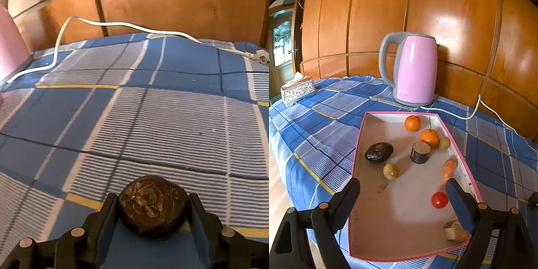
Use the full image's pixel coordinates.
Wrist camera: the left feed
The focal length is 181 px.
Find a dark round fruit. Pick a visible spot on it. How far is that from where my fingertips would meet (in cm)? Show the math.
Where the fingertips would meet: pixel (153, 199), depth ≈ 12.9 cm
Dark round fruit: pixel (153, 213), depth ≈ 10.1 cm
Forward = object depth - fingertip depth = 10.1 - 12.9 = -2.8 cm
Right of the fingertips ≈ -0.1 cm
Down from the fingertips ≈ 0.1 cm
Total distance = √(forward² + right² + down²) = √((-2.8)² + (-0.1)² + 0.1²) = 2.8 cm
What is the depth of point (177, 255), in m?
0.104
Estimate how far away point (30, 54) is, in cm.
35.9
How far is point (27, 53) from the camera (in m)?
0.339
